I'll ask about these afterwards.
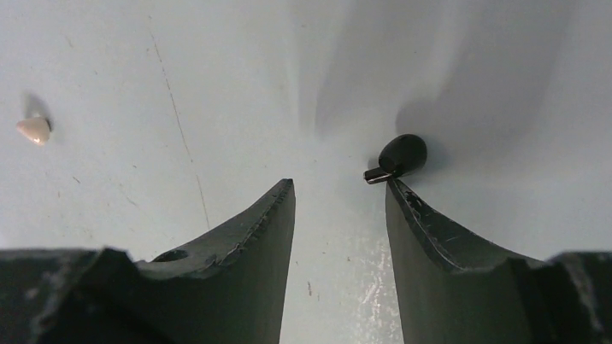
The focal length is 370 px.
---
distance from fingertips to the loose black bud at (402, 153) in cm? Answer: 2.9
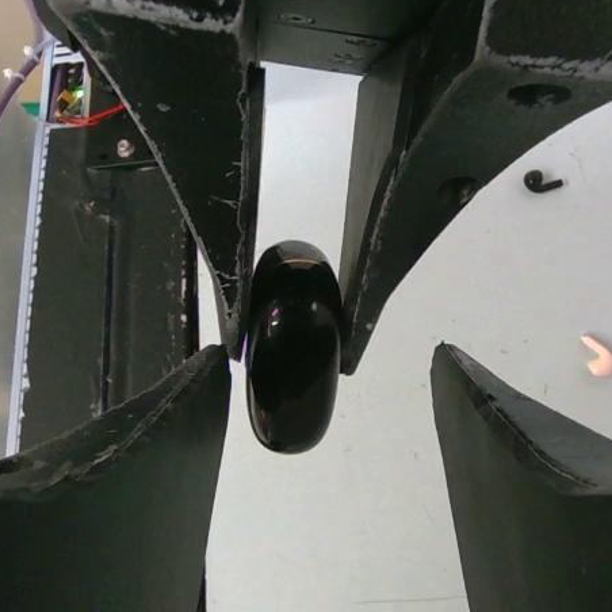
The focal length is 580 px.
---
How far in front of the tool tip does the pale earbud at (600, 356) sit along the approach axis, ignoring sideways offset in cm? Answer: 13.9
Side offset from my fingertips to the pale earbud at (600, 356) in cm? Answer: 18.7 to the right
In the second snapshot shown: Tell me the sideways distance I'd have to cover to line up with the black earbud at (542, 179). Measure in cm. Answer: 16.3 to the right
